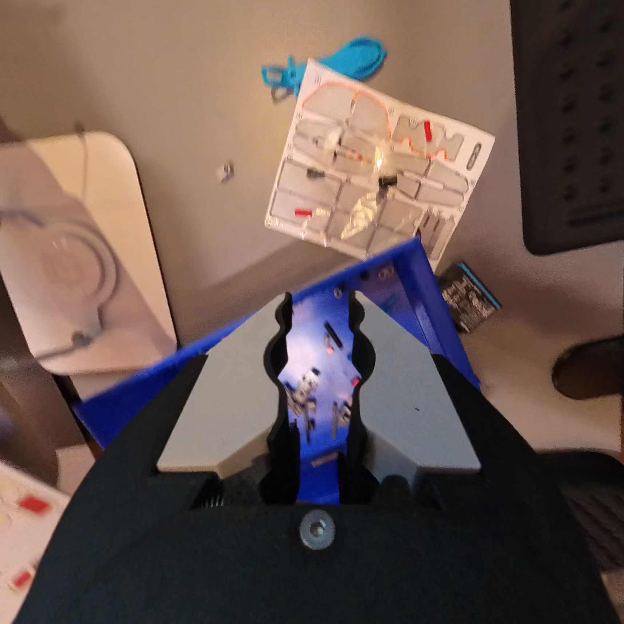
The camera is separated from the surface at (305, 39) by 9.9 in.
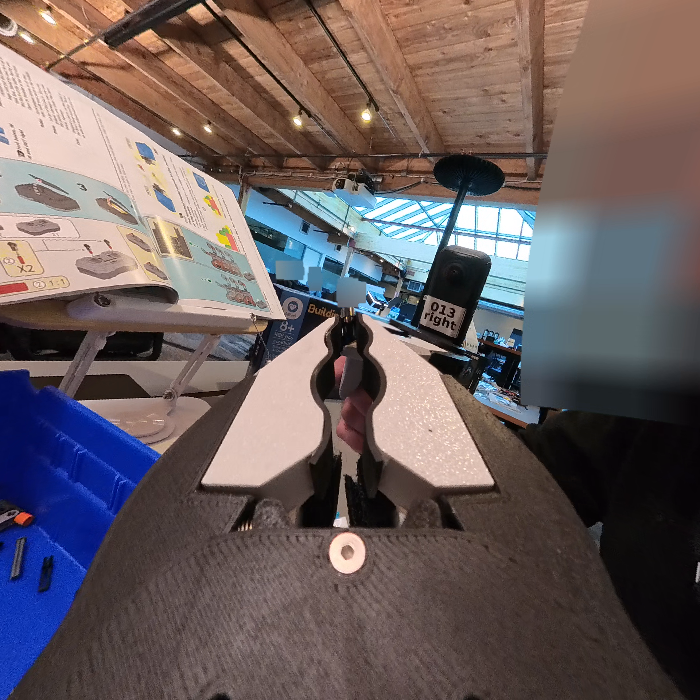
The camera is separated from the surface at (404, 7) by 98.1 in.
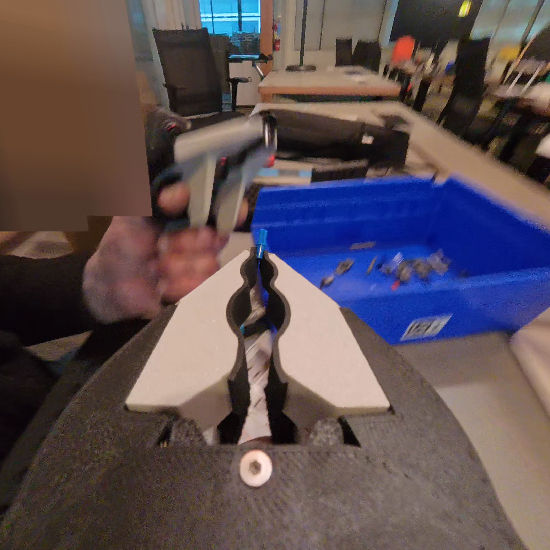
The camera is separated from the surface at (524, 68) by 89.9 in.
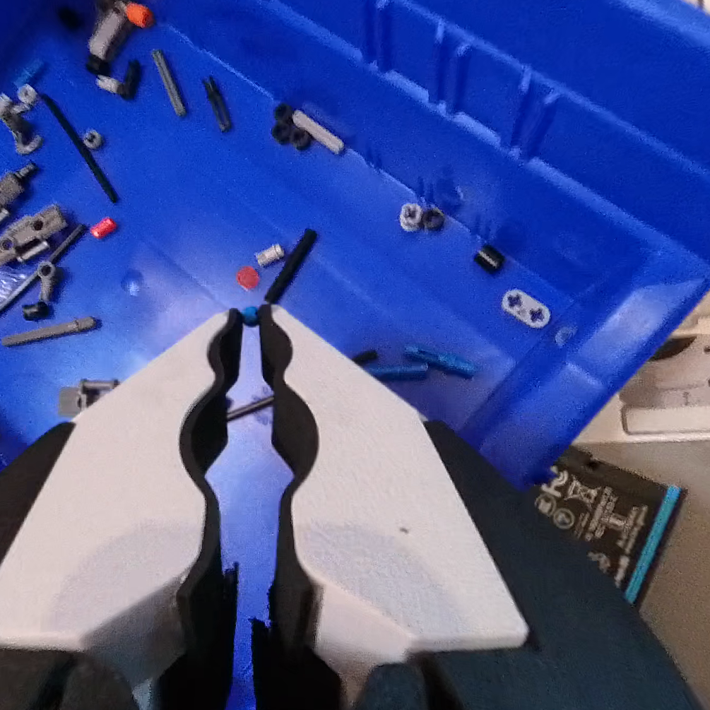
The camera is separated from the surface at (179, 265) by 8.5 in.
